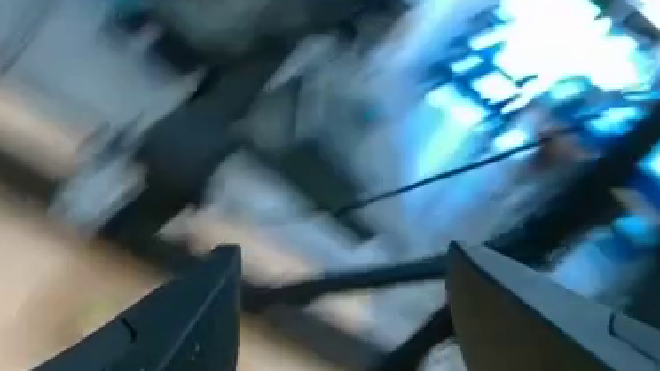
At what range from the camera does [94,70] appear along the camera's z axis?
103.49 inches

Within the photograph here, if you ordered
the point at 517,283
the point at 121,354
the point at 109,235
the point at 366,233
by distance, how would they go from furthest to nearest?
the point at 366,233 → the point at 109,235 → the point at 517,283 → the point at 121,354

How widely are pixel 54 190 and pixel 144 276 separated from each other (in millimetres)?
130

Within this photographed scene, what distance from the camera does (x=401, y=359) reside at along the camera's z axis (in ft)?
2.314

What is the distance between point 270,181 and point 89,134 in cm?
30.2

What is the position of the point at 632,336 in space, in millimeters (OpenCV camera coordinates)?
(36, 18, 71)

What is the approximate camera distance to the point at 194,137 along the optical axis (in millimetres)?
566

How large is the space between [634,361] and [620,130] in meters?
0.585

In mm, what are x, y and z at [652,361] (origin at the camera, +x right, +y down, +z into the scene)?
(35, 19, 65)

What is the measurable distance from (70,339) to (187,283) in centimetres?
45.4

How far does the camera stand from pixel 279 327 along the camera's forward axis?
658 mm

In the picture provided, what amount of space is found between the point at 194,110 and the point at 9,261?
0.219m

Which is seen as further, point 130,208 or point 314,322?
point 314,322

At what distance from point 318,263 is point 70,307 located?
0.405 m

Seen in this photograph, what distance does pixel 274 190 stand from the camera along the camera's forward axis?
924 millimetres

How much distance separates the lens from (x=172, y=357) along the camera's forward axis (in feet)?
0.213

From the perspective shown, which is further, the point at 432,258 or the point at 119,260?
the point at 432,258

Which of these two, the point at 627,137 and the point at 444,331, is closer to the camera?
the point at 627,137

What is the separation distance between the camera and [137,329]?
0.070 meters

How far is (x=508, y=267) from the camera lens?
9.4cm

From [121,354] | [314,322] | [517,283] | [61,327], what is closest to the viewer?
[121,354]

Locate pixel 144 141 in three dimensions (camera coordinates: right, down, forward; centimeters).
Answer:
(-19.1, -4.6, 57.6)

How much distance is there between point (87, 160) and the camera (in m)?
0.643
